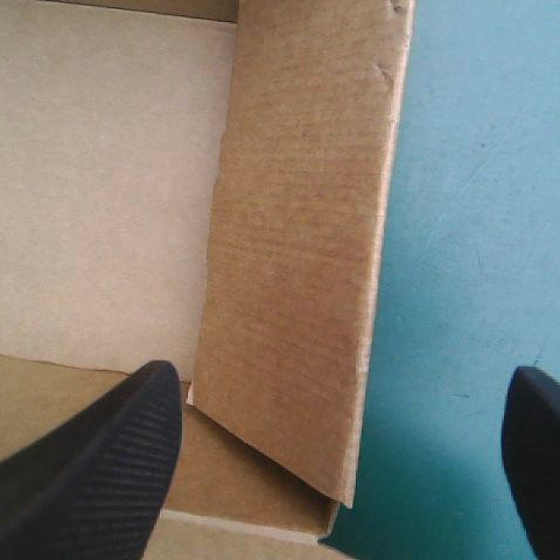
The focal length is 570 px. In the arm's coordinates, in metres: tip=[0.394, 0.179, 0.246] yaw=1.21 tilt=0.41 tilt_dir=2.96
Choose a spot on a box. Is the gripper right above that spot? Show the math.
Box: pixel (99, 110)
Going straight down, the gripper lands at: (351, 368)
Gap right in the picture ~ -0.126 m
Gap up in the picture ~ 0.103 m
Picture right, in the arm's axes = (cos(yaw), sin(yaw)) = (cos(1.21), sin(1.21)) = (0.353, 0.936)
Picture up, in the arm's axes = (-sin(yaw), cos(yaw)) = (-0.936, 0.353)
Move = gap right * picture right + gap up * picture up = -0.126 * (0.353, 0.936) + 0.103 * (-0.936, 0.353) = (-0.141, -0.082) m
New position = tip + move = (0.394, 0.179) + (-0.141, -0.082) = (0.253, 0.097) m
Distance to move = sqrt((-0.141)**2 + (-0.082)**2) = 0.163 m
Lined up (within 0.02 m)? 0.163 >= 0.02, so no
